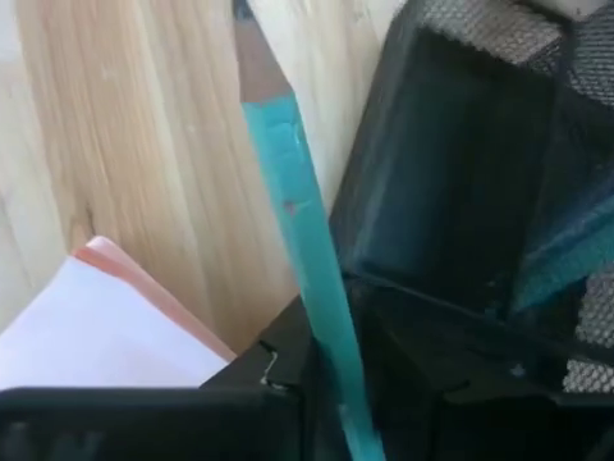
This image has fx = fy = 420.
> To aim at the teal pencil, where should the TCP go, across and up or down? No need to be exact. Answer in a sentence.
That's 1 cm to the left and 4 cm up.
